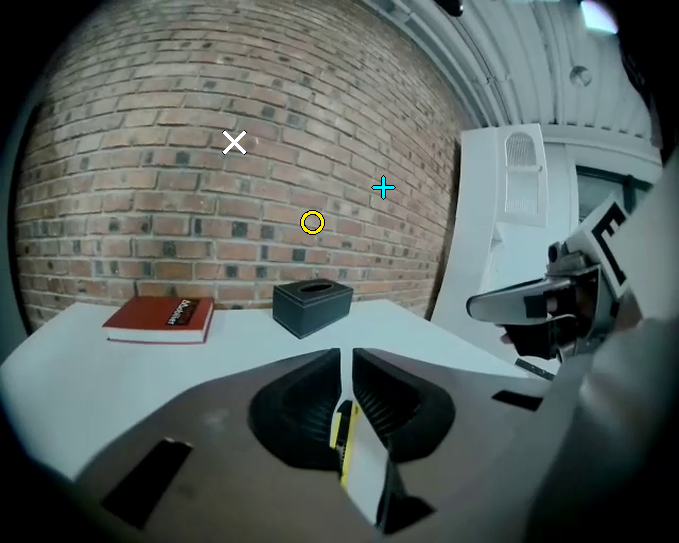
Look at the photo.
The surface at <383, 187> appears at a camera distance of 23 inches.
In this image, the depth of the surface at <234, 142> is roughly 12 inches.
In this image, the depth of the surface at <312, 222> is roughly 19 inches.
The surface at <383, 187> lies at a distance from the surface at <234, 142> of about 21 inches.
